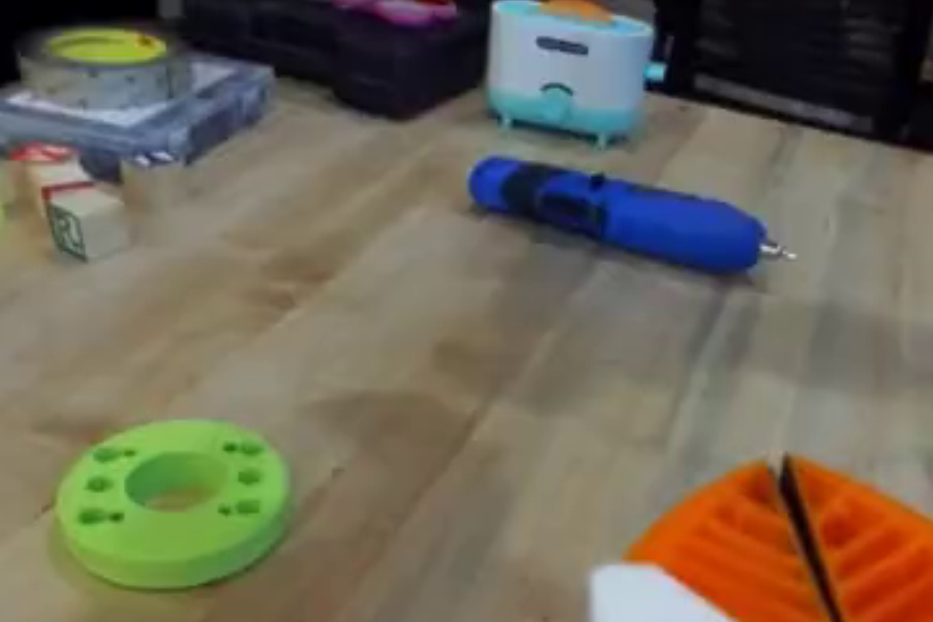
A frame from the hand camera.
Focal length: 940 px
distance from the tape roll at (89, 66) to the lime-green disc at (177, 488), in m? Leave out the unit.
0.395
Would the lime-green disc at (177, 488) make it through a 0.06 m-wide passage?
no
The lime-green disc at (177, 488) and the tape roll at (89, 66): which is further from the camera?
tape roll
